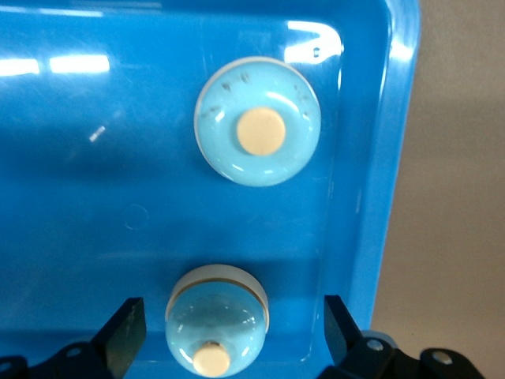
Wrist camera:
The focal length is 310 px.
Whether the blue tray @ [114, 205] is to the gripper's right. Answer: no
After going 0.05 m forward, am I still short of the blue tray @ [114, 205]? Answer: no
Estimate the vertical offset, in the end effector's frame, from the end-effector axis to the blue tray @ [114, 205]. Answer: up by 0.049 m
